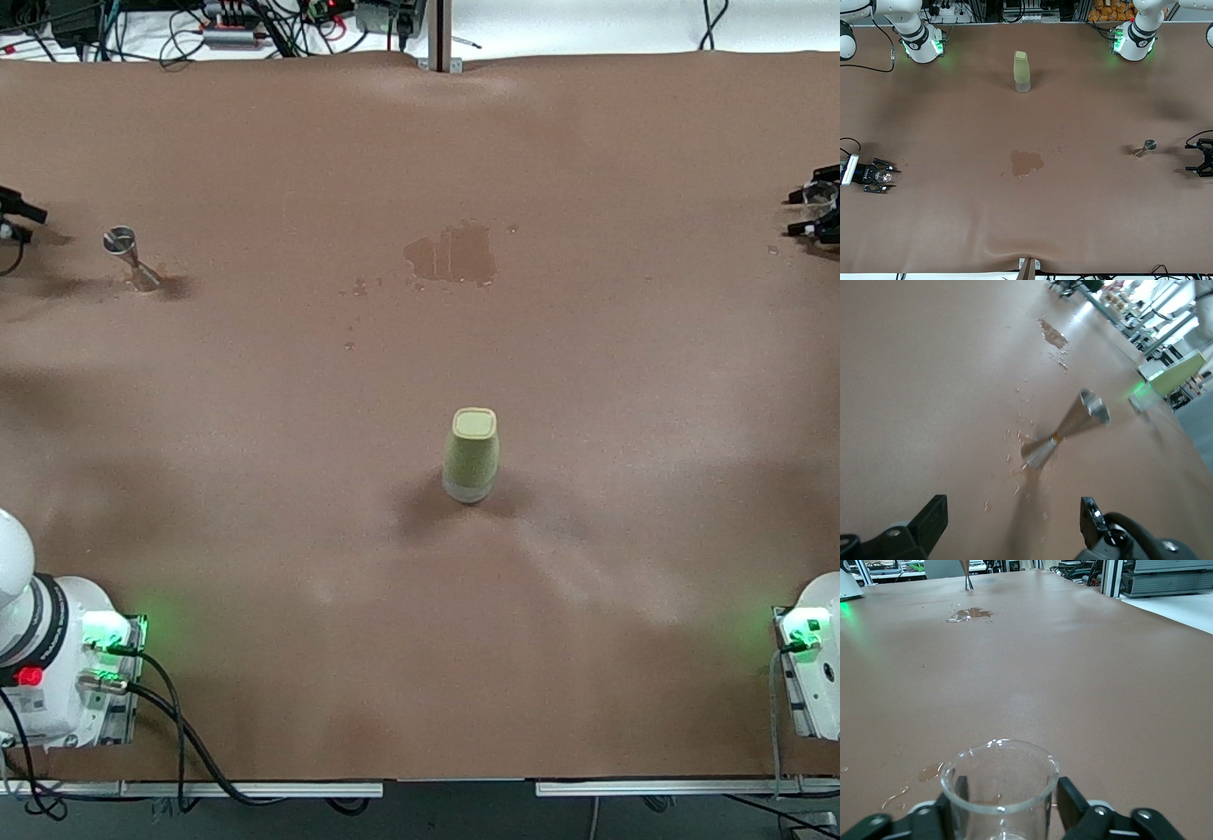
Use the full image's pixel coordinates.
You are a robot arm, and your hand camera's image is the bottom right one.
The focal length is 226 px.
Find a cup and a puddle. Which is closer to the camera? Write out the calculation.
Cup: at (998, 784), depth ≈ 15.3 cm
Puddle: at (971, 615), depth ≈ 60.2 cm
Compare the depths: 15.3 < 60.2
Closer to the camera: cup
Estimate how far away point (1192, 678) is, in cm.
26.9
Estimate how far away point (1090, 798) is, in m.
0.152
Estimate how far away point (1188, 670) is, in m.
0.284
